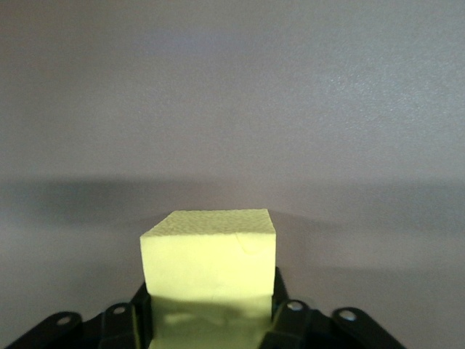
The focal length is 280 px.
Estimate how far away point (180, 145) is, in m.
0.179
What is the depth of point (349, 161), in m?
0.174
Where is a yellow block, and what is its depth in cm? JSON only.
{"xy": [208, 259], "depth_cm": 11.8}
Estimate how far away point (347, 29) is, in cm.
16.5
